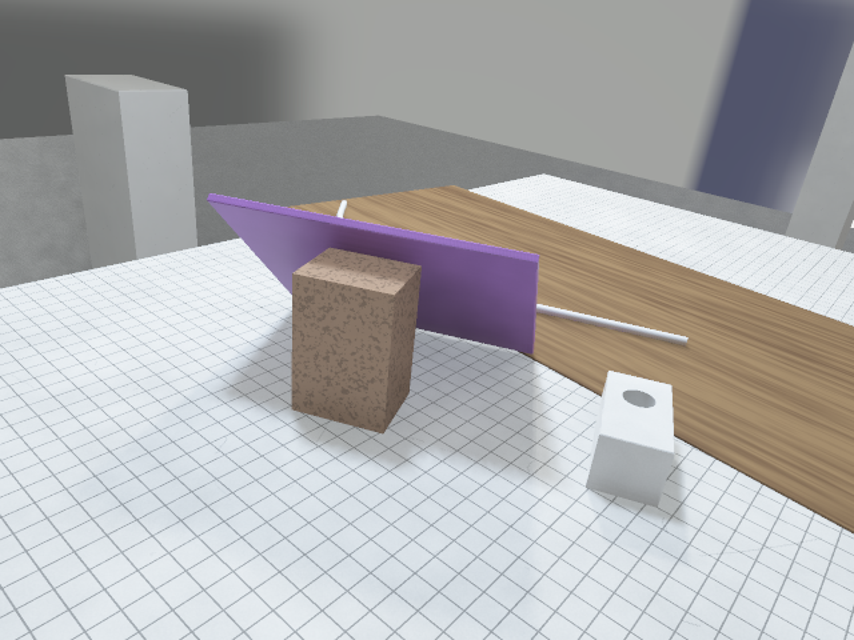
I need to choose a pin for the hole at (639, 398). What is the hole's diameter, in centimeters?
approx. 1.7 cm
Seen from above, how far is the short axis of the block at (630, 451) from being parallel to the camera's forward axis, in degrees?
approx. 72°
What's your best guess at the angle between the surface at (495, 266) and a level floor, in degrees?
approx. 44°
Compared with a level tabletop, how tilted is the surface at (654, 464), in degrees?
approx. 90°
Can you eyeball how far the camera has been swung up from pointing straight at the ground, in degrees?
approx. 64°
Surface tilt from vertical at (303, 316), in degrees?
approx. 0°
